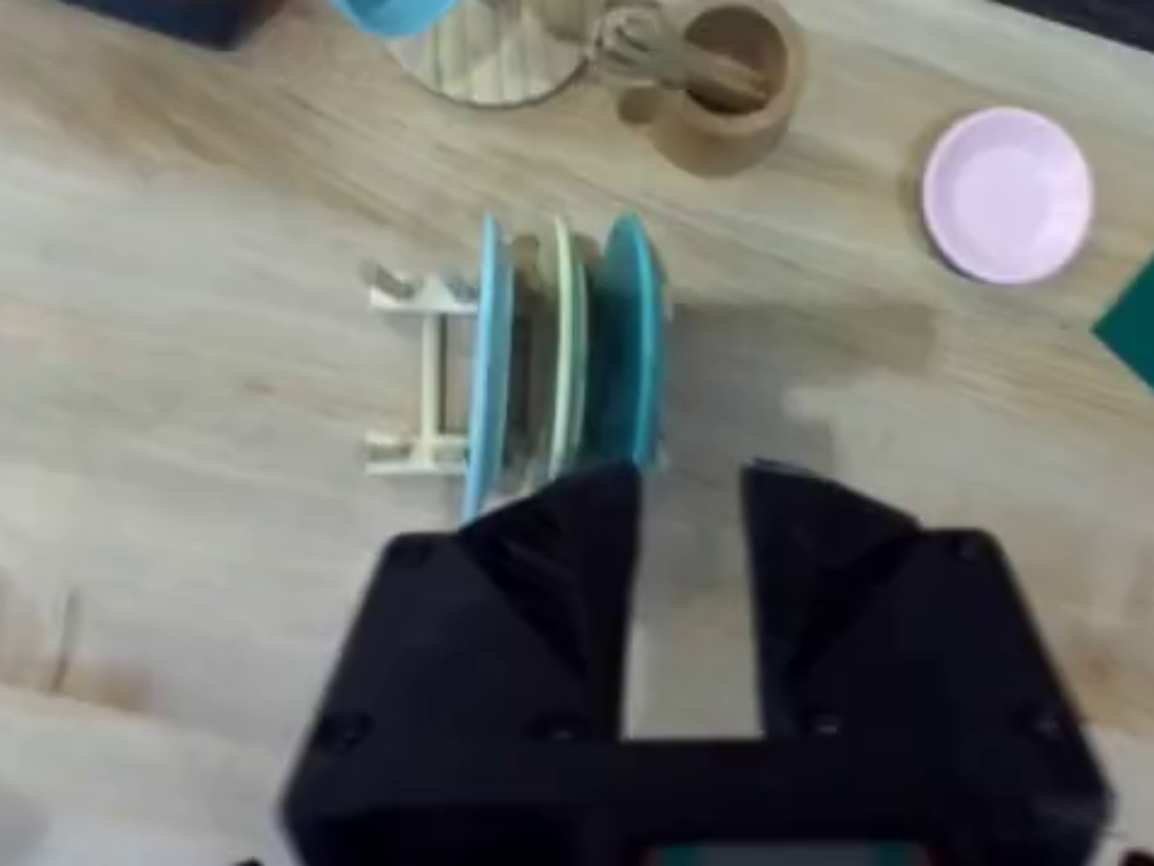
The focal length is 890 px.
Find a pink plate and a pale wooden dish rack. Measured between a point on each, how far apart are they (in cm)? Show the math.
Pink plate: pixel (1007, 192), depth ≈ 40.2 cm
Pale wooden dish rack: pixel (432, 377), depth ≈ 37.4 cm
Difference across the image ≈ 26.6 cm
Depth difference = 40.2 - 37.4 = 2.8 cm
Total distance = sqrt(difference across the image^2 + depth difference^2) = sqrt(26.6^2 + 2.8^2) = 26.7 cm
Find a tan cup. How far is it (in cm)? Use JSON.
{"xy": [721, 78], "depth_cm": 34.3}
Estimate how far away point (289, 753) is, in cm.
37.7
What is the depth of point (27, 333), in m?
0.37
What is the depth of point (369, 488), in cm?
38.2
